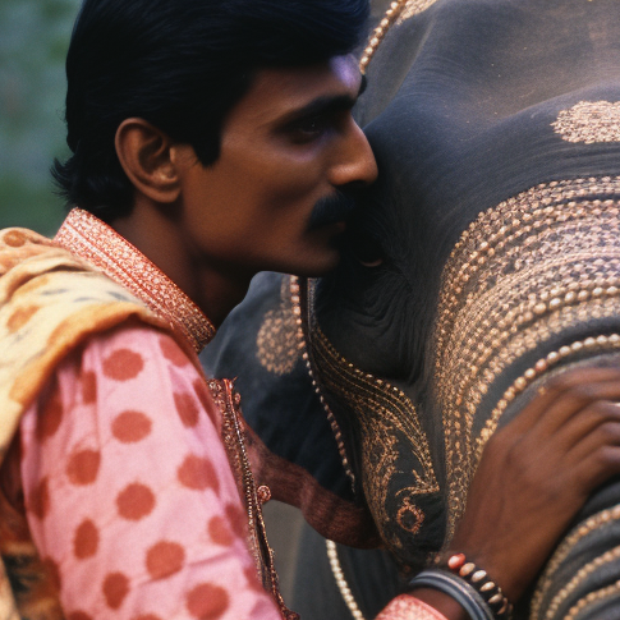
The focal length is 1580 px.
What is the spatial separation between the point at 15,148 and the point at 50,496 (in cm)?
1771

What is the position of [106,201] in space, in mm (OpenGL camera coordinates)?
(-240, 128, -1901)

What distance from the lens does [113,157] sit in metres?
1.89

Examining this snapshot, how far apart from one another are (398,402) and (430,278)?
0.21m

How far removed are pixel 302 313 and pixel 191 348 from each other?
28.2 inches

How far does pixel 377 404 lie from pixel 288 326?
1.31ft

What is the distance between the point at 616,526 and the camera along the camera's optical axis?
1.49 metres

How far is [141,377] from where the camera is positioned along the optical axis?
5.02 ft

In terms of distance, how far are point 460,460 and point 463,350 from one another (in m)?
0.13

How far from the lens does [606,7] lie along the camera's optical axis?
2244mm

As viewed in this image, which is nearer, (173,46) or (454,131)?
(173,46)

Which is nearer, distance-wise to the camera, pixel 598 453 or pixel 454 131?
pixel 598 453

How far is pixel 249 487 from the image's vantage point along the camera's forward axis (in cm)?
197

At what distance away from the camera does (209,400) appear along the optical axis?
5.34 feet

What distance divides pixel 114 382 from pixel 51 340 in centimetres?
8

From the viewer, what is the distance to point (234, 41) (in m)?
1.76

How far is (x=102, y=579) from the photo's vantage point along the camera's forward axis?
146 centimetres

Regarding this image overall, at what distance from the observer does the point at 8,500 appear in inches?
62.7

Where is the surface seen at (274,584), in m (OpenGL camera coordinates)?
(-0.05, -0.35, -1.98)

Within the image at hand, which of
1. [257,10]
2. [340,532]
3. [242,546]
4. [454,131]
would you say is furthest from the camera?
[340,532]

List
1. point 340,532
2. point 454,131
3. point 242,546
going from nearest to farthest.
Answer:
point 242,546
point 454,131
point 340,532

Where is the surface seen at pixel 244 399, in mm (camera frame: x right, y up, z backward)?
(-106, -147, -2590)

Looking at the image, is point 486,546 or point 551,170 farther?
point 551,170
